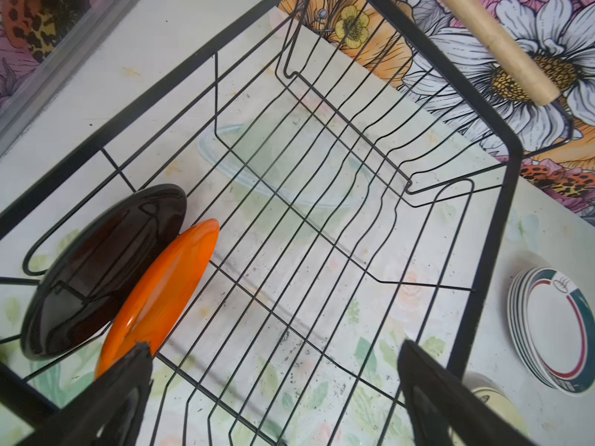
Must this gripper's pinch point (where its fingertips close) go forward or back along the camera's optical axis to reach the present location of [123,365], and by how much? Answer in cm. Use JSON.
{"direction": "back", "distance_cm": 2.0}

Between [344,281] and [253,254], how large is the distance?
134 millimetres

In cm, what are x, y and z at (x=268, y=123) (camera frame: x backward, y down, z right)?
(-36.6, -13.9, -4.5)

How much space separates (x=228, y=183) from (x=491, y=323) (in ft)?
1.575

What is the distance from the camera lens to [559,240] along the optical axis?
579mm

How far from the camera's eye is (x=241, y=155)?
0.340 meters

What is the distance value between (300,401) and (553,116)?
59.6cm

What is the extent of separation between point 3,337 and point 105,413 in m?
0.280

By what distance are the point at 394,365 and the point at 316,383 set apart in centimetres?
12.2

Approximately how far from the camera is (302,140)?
1.250ft

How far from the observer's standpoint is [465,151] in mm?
531

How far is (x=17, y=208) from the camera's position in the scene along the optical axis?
12.6 cm

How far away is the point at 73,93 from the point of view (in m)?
0.280

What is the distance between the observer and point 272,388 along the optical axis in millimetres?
301

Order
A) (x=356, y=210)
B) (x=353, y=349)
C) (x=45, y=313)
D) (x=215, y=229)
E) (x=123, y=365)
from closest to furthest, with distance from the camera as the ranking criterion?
(x=123, y=365), (x=45, y=313), (x=215, y=229), (x=353, y=349), (x=356, y=210)

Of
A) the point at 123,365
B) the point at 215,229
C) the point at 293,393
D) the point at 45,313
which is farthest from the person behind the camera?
the point at 293,393

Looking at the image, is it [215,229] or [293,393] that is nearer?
[215,229]

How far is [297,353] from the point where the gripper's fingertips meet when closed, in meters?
0.248

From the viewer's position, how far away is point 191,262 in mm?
236

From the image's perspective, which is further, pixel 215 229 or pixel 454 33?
pixel 454 33

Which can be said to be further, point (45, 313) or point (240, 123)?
point (240, 123)

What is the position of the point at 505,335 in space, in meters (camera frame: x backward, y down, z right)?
(-0.460, 0.176, 0.347)

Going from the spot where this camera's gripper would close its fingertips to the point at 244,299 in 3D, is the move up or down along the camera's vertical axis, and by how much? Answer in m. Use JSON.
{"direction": "down", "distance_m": 0.040}

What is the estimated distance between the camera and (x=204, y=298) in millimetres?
290

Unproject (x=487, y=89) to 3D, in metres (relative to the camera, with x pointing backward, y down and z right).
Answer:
(-0.457, -0.217, 0.326)

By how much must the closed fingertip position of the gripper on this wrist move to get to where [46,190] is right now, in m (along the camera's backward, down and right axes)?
(-0.041, -0.066, -0.140)

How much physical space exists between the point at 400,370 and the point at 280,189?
0.273m
